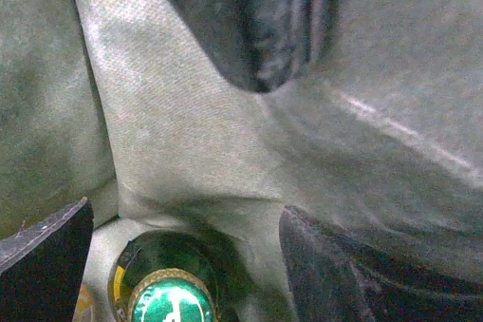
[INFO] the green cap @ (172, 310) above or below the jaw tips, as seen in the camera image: below
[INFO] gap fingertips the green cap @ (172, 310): 5 cm
